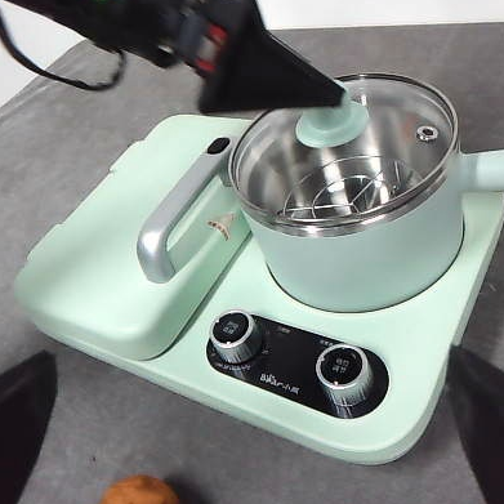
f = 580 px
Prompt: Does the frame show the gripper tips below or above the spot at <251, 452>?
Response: The gripper tips appear above the spot at <251, 452> in the frame.

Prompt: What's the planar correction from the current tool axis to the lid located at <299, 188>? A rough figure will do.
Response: The in-plane displacement from the gripper axis to the lid located at <299, 188> amounts to 3 centimetres to the right and 5 centimetres down.

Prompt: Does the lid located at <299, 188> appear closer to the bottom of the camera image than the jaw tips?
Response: No.

